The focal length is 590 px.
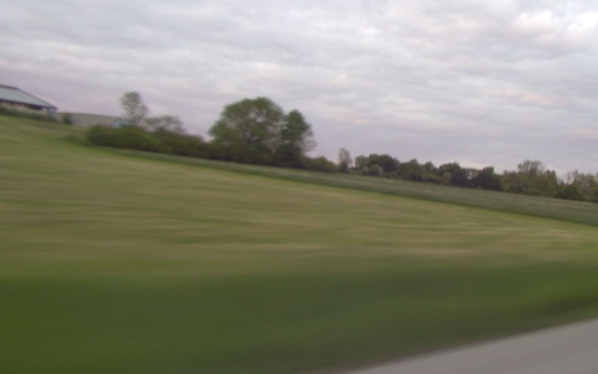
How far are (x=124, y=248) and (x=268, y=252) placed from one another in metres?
3.41

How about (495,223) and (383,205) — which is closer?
(495,223)

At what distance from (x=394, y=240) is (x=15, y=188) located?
14.8 m

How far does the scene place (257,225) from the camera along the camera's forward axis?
68.0ft

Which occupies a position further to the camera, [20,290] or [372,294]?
[372,294]

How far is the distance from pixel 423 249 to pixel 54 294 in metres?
13.7

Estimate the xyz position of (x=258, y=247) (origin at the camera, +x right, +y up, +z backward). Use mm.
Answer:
(-1020, -1521, -15672)

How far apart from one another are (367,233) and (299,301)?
1448 cm

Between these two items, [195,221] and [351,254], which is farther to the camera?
[195,221]

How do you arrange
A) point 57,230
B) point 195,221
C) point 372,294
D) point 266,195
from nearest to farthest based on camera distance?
point 372,294, point 57,230, point 195,221, point 266,195

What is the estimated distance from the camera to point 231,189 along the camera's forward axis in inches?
1581

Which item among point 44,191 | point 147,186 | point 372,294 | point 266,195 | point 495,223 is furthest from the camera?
point 266,195

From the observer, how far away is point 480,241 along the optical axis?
23.1m

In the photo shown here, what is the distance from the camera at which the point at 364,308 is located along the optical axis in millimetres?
7534

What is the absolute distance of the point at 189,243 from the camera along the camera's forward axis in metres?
15.3

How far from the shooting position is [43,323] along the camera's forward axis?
6.16 meters

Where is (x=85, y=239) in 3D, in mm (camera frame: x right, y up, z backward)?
(-4826, -1176, -14269)

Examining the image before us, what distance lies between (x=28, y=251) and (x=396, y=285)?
24.0 feet

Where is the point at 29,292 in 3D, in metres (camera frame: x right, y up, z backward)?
(-3.14, -1.21, -7.42)

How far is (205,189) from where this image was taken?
38369mm

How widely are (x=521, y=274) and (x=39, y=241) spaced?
10.0 m

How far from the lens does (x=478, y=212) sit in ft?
132

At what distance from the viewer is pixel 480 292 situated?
9.32 meters
